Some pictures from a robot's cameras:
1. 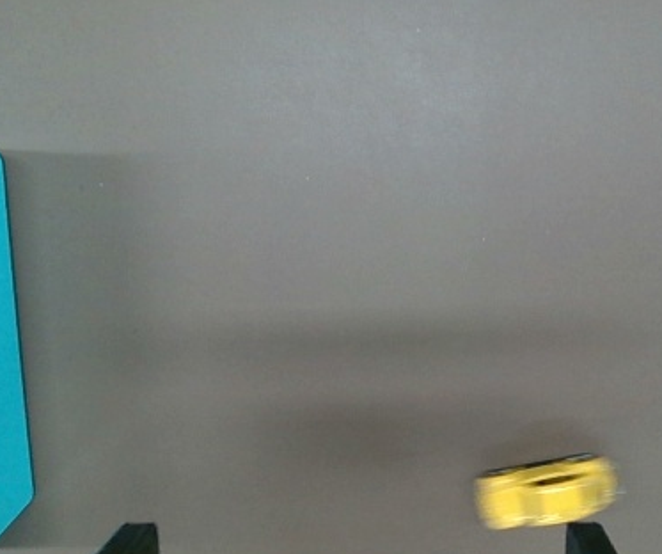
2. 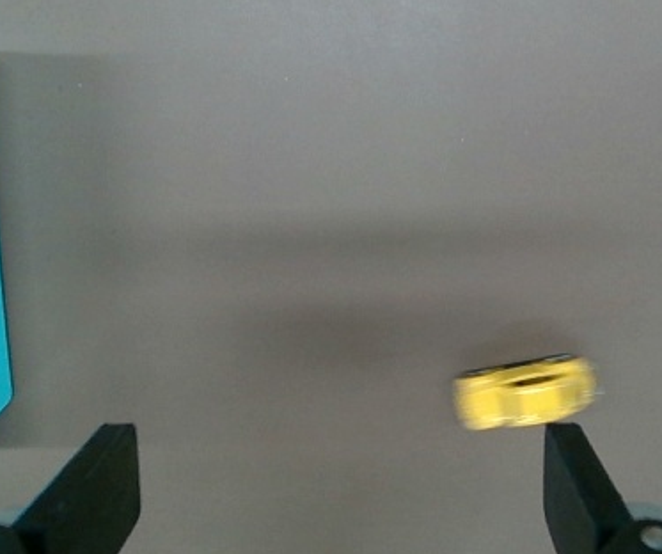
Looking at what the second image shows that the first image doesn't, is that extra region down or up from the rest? down
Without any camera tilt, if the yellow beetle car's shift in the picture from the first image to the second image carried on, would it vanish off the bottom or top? top
